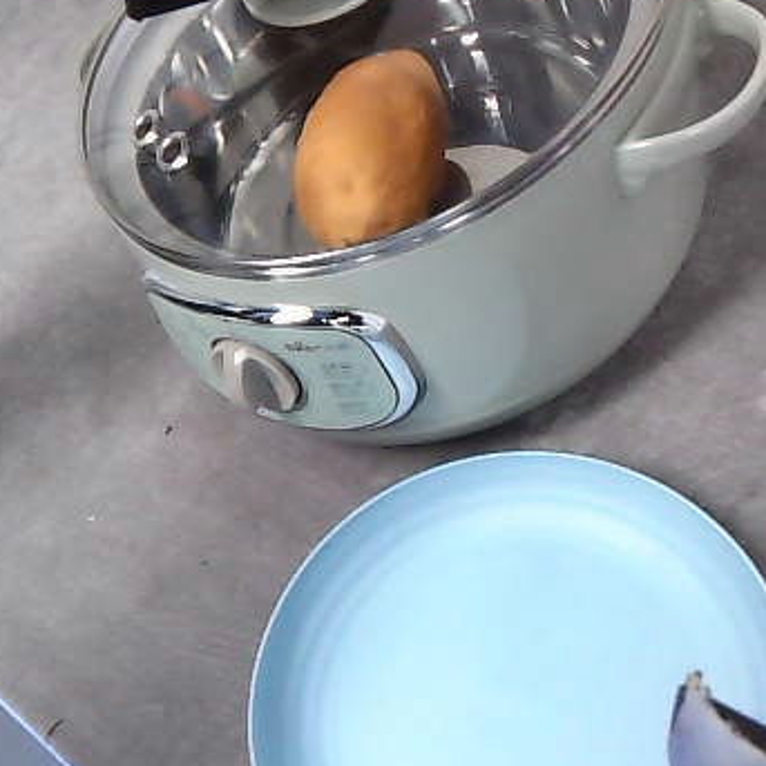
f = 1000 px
Operator: After a 30 inches push forward along its pointing axis, is the end effector still shy of the potato?
Robot: no
Operator: need to line up on the potato, how much each way
Tell me briefly.
Robot: 0.8 inches right and 2.7 inches up, roughly.
Operator: Right or left: which way to slide the gripper toward the plate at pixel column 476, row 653? Tell me briefly.
Robot: Right, judging by the image.
